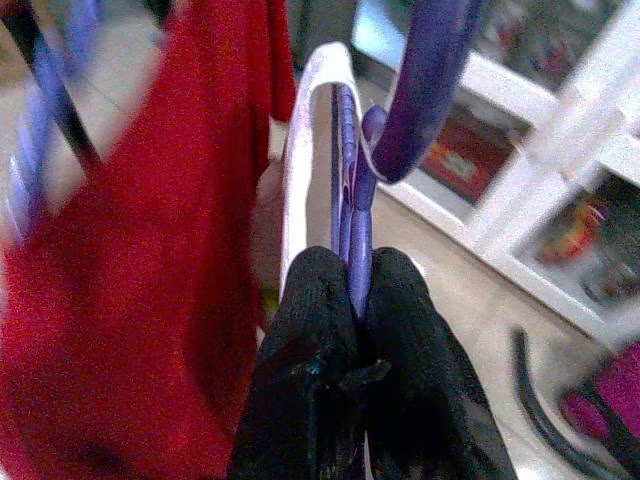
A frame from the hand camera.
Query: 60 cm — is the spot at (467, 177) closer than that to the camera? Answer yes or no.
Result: no
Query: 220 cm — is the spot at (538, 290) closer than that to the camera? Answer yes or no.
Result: yes
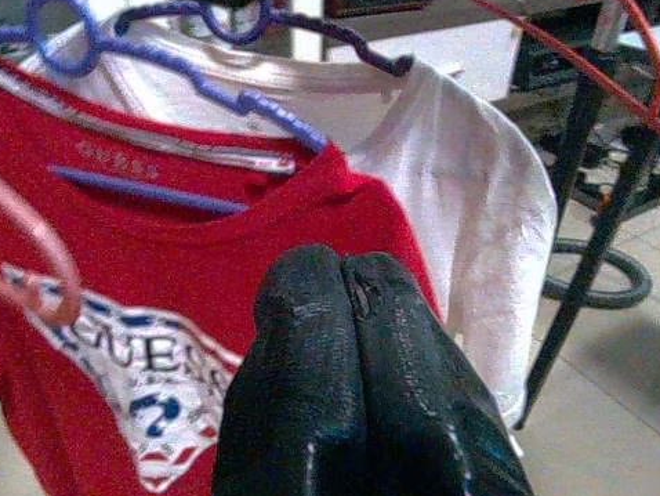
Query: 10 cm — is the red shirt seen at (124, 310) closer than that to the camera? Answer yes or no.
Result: no
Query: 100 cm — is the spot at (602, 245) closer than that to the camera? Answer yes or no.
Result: yes
